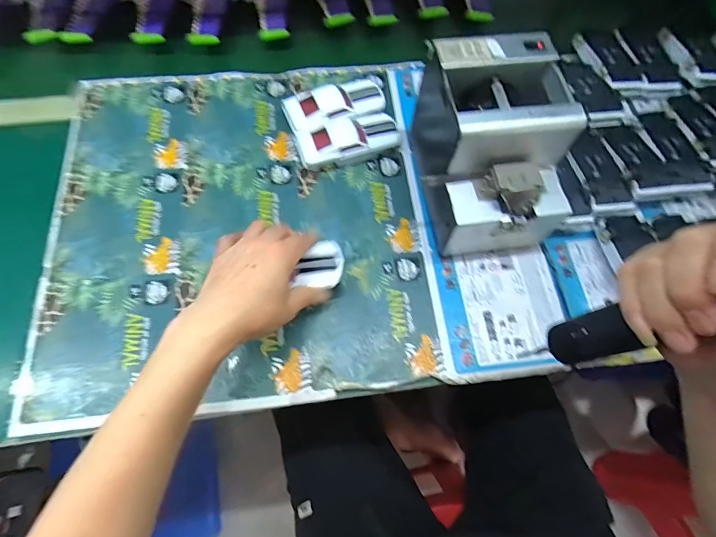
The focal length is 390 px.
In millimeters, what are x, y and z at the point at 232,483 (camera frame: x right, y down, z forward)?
(-325, 558, 1010)

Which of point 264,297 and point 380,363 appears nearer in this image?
point 264,297

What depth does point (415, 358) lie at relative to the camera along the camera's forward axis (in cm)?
41.4

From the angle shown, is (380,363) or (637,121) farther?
(637,121)

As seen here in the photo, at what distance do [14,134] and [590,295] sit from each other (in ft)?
2.476

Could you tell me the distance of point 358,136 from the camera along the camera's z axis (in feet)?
1.602

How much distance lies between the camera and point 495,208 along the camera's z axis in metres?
0.396

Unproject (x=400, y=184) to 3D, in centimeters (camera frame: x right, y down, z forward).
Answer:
(5.5, -10.9, 50.2)

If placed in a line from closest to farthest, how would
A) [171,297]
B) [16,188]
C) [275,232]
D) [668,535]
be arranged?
[275,232] → [171,297] → [16,188] → [668,535]

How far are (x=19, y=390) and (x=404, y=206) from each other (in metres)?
0.454

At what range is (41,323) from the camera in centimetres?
41.4

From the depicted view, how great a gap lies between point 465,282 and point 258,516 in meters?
0.898

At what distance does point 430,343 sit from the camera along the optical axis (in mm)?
421

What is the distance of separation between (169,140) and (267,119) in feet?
0.434

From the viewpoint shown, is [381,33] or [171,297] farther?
[381,33]

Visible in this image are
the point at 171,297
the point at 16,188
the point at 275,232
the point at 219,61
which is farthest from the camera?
the point at 219,61

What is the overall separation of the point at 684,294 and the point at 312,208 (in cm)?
37.1

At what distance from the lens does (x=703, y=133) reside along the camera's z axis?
503 millimetres

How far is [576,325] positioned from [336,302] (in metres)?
0.239

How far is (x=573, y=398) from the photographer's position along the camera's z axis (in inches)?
44.02

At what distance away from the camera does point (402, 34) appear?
60.8cm

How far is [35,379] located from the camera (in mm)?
391

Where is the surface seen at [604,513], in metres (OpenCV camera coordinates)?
(0.319, 0.317, 0.502)
